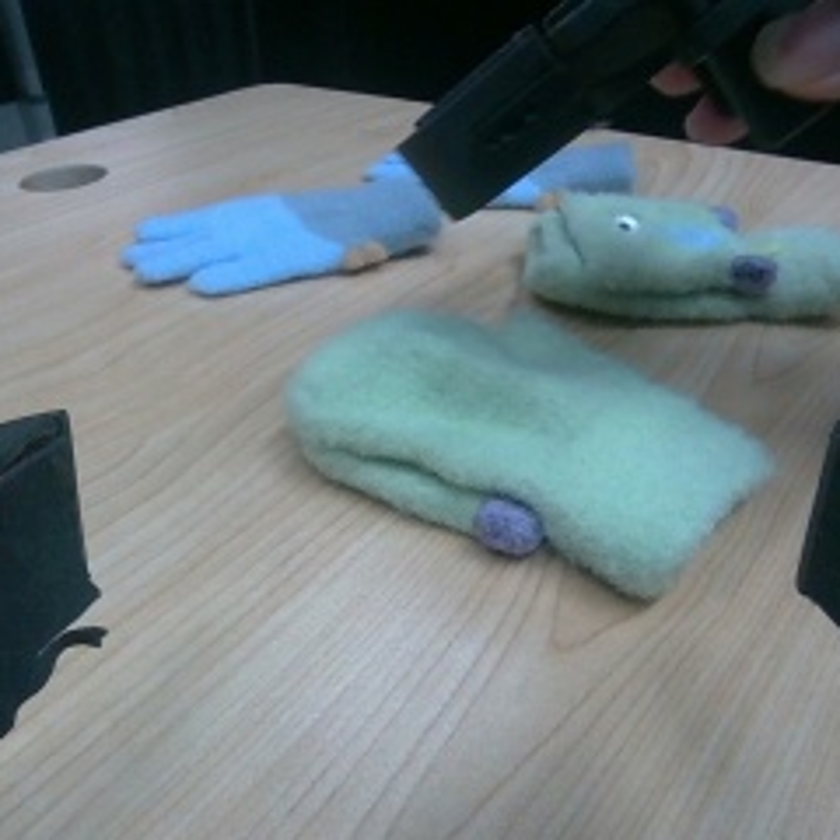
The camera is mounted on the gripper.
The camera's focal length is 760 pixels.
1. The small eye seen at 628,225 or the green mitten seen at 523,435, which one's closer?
the green mitten
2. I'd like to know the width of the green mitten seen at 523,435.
10.7 centimeters
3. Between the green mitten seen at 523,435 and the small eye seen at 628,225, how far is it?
13.8 centimeters
